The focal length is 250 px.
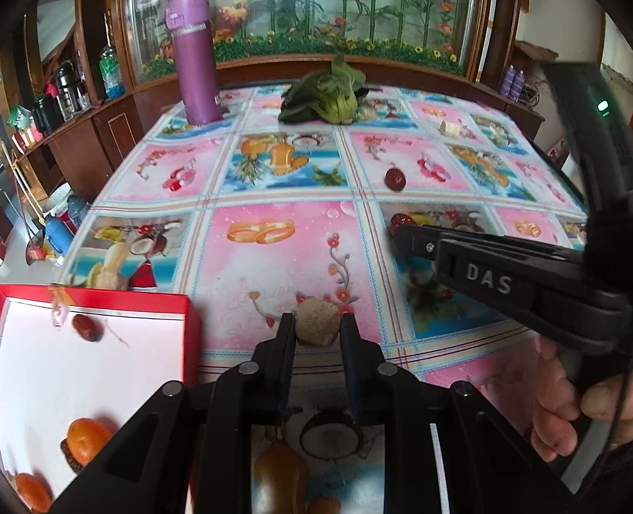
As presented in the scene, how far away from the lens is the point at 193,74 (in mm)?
268

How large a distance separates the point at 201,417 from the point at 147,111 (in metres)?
1.41

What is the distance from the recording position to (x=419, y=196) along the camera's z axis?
231 mm

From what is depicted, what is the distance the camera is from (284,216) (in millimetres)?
207

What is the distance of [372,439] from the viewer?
0.11 metres

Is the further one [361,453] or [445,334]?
[445,334]

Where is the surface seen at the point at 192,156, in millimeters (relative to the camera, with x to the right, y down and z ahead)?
(-155, -126, 272)

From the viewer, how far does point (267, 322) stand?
0.15 m

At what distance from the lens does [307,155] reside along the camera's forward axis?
0.27m

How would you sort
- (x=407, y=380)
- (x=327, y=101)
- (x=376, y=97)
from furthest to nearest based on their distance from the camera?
(x=376, y=97), (x=327, y=101), (x=407, y=380)

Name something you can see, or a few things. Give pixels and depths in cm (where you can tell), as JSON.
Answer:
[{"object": "red box", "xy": [93, 304]}, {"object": "beige walnut", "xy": [317, 325], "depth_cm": 13.2}]

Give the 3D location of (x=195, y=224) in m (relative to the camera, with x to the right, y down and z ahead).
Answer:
(-0.105, -0.028, 0.200)

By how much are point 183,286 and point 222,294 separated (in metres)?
0.03

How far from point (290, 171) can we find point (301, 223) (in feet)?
0.25

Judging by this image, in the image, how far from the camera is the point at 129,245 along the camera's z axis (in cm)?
18.3

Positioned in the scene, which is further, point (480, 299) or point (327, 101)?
point (327, 101)

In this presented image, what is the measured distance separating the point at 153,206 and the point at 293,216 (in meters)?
0.15

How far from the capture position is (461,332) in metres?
0.15
